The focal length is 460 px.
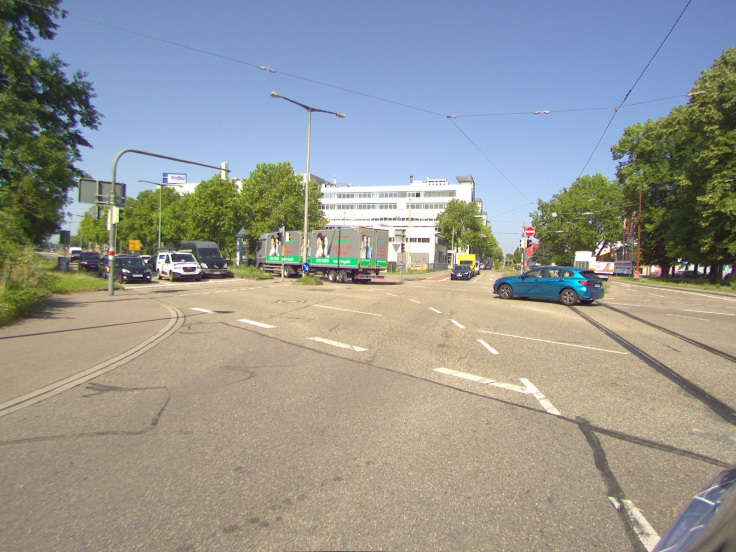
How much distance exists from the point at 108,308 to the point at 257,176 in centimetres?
5749

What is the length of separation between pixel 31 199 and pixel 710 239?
54.6m

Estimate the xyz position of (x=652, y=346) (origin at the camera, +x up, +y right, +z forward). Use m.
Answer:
(-1.25, 5.23, 8.76)

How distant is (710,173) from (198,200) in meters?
57.8

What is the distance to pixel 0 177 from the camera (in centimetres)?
3015

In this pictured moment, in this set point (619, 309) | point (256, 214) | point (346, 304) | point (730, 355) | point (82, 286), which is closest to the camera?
point (730, 355)

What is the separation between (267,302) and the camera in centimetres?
1486

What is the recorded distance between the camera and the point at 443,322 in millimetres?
11311

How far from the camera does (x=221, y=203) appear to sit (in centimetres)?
6247

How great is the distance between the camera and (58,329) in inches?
326

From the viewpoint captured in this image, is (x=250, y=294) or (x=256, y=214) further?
(x=256, y=214)

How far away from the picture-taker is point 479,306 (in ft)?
51.2

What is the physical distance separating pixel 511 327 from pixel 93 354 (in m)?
8.48

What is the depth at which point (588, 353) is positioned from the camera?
7910 mm

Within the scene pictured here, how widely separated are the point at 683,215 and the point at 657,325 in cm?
4775

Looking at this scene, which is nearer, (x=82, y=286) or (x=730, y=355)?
(x=730, y=355)

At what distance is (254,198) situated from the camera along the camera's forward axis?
66590 mm

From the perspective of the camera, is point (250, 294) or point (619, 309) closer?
point (619, 309)

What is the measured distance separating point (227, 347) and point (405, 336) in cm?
339

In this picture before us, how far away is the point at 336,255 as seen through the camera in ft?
104

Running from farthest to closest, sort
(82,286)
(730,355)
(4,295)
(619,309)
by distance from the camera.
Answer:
(82,286) → (619,309) → (4,295) → (730,355)

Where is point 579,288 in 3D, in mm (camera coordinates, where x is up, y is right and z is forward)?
(-435, 7914, 17691)

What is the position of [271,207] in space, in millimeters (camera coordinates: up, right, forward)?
(9488, -13990, 64830)
